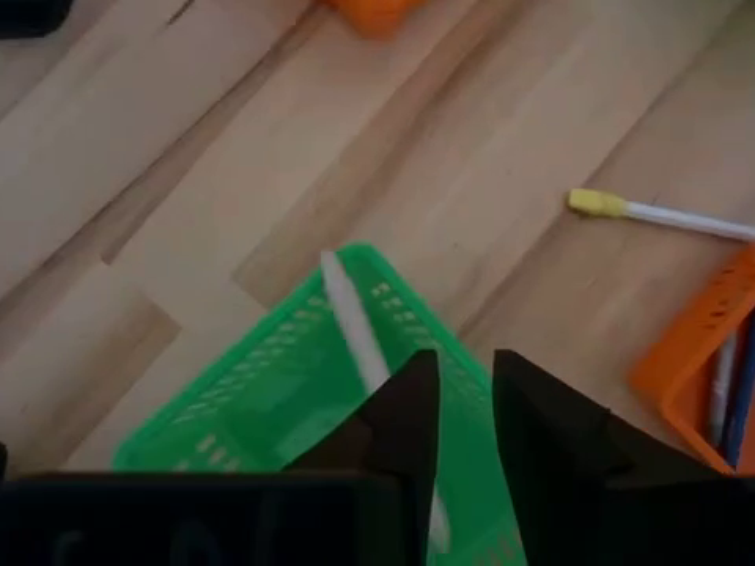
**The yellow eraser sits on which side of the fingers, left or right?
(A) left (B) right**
B

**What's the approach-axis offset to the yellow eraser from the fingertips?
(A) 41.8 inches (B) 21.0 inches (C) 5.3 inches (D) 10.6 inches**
C

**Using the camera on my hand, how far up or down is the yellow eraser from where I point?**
Up: 0.5 inches.

